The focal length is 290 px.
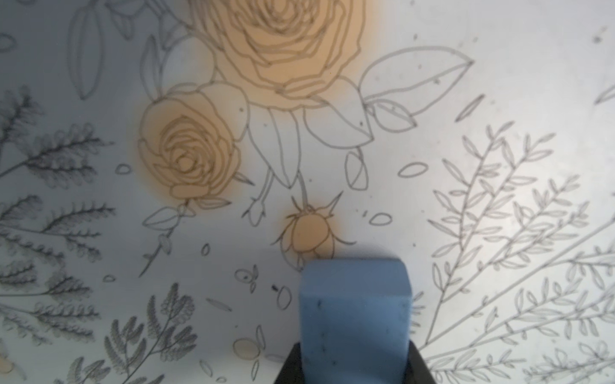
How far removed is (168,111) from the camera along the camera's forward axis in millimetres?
79

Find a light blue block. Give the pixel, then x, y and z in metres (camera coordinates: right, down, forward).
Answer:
[354,313], at (0.012, 0.029, 0.072)

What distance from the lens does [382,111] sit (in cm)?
6.8

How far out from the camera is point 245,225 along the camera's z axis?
0.09m

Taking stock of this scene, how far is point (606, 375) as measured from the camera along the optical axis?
0.08 metres

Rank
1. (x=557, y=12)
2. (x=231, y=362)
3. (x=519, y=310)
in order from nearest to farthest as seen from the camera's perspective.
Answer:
(x=557, y=12)
(x=519, y=310)
(x=231, y=362)

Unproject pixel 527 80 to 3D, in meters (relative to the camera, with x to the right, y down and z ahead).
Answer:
(0.050, -0.024, 0.059)

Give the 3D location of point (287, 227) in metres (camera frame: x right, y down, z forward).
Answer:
(-0.005, 0.009, 0.084)

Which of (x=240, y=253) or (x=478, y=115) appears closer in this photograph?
(x=478, y=115)

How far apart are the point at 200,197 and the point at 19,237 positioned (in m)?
0.06

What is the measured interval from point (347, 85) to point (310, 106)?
0.01 metres

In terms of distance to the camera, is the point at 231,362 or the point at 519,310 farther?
the point at 231,362

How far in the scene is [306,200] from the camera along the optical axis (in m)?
0.08

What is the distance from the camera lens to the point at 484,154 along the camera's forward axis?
6.6 centimetres

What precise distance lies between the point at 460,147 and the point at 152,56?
0.08m

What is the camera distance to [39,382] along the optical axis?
0.13 meters

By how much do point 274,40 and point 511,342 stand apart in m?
0.11

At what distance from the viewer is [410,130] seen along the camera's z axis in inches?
2.68
